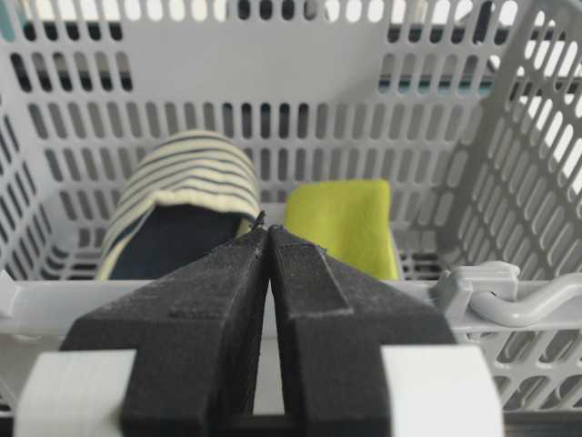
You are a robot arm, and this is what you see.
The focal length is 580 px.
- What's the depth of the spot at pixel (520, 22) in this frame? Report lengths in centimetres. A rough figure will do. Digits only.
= 38
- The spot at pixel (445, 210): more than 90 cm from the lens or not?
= nope
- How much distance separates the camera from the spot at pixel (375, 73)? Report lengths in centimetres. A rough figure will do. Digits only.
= 41
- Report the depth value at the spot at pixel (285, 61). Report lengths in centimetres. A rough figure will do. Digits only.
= 40
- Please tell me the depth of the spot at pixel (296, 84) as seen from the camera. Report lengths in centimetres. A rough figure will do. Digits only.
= 41
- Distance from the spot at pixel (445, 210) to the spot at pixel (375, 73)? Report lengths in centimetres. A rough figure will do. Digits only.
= 16
